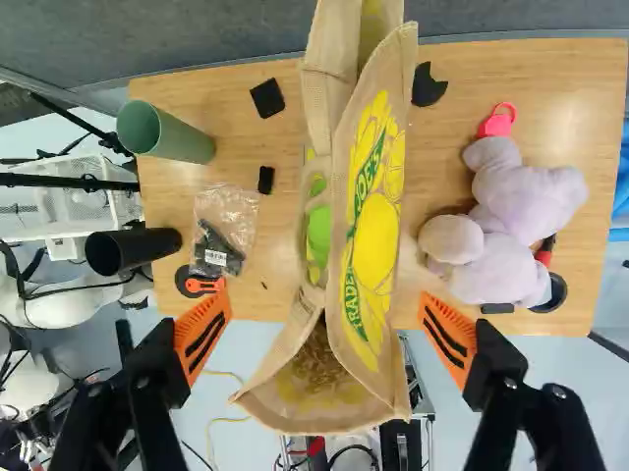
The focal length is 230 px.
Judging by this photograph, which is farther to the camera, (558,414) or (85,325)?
(85,325)

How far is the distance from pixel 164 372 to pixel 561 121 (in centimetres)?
66.8

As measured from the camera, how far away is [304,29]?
0.441m

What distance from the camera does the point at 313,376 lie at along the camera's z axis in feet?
1.153

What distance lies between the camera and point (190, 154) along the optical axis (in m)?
0.461

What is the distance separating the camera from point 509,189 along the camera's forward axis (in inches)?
14.42

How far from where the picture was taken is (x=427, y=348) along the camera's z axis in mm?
1255

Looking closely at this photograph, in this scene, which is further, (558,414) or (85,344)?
(85,344)

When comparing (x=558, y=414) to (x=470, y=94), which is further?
(x=470, y=94)

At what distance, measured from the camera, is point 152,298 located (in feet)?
2.792

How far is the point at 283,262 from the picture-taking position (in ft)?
1.828

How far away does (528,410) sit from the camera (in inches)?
2.93

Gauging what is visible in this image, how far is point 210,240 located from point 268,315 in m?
0.230

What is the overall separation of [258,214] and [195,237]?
174mm

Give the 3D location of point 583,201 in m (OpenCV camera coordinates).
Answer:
(0.442, -0.074, 0.387)

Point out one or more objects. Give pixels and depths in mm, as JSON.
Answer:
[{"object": "plastic pouch", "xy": [223, 231], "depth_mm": 558}, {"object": "bag", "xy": [373, 227], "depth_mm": 386}]

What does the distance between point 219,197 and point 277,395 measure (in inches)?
17.08

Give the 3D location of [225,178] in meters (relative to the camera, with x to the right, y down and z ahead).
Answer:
(-0.225, -0.155, 0.539)
